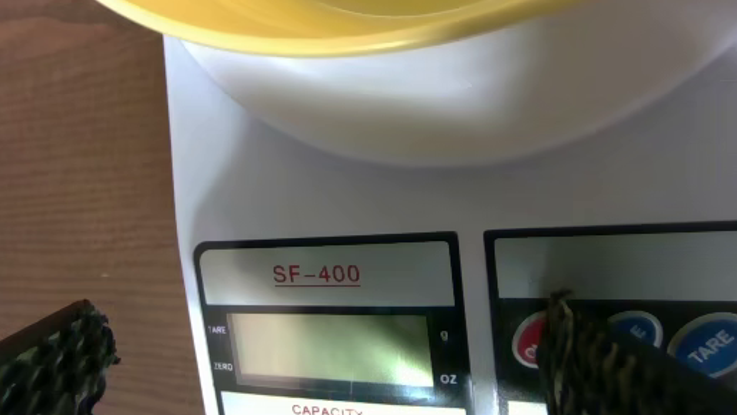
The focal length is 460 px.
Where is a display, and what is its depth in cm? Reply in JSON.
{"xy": [291, 347], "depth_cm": 11.7}
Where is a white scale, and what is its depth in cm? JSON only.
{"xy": [371, 270], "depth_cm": 10.8}
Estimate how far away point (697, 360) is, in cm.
8.9
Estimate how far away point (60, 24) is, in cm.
16.7
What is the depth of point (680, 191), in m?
0.087
